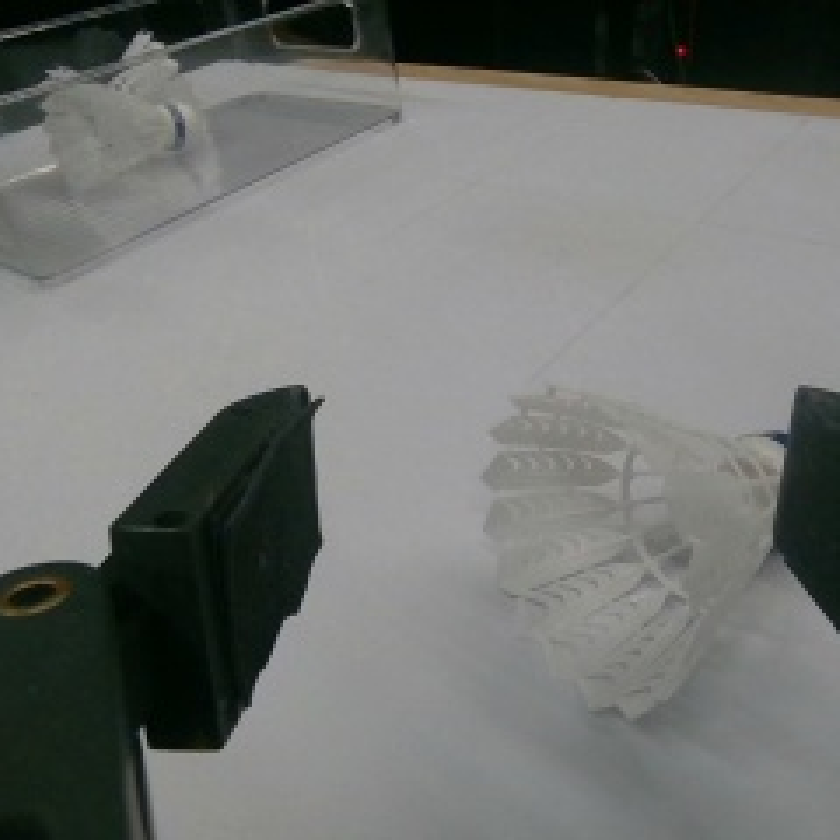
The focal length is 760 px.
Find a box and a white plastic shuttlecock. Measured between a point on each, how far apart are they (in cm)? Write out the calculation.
Box: at (54, 131), depth ≈ 31.0 cm
White plastic shuttlecock: at (127, 120), depth ≈ 33.4 cm
Offset across the image ≈ 2.3 cm
Depth offset = 33.4 − 31.0 = 2.4 cm
Distance = √(offset across the image² + depth offset²) = √(2.3² + 2.4²) = 3.3 cm
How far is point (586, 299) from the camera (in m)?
0.283
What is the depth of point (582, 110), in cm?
45.7
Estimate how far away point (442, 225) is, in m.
0.345
